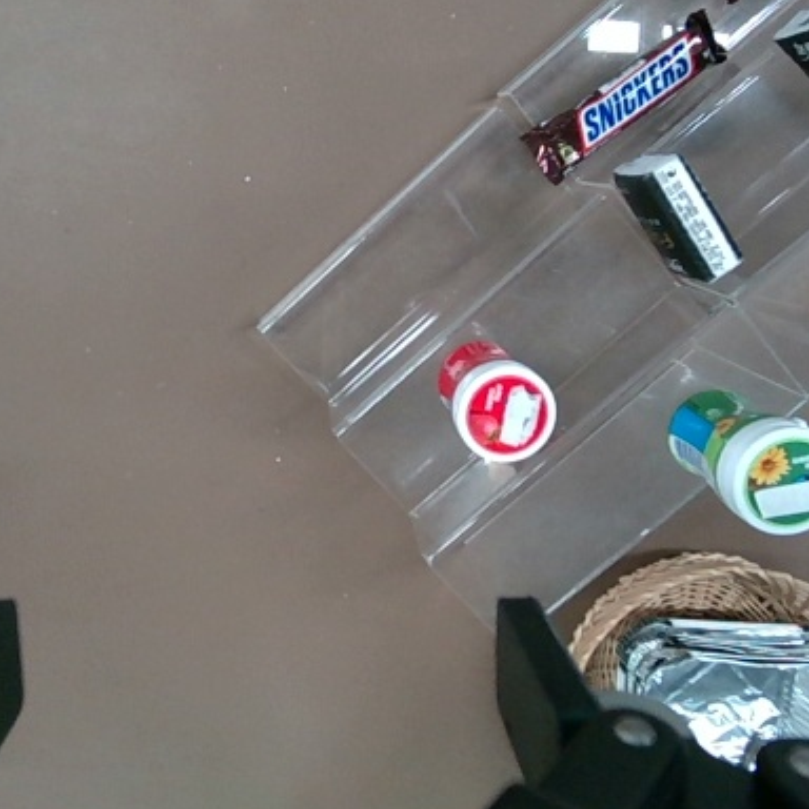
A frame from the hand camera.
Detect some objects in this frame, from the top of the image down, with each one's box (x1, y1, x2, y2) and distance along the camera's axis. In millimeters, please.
- chocolate candy bar: [522, 11, 727, 183]; 509 mm
- black white small box: [613, 154, 742, 282]; 434 mm
- white red bottle: [438, 339, 556, 463]; 410 mm

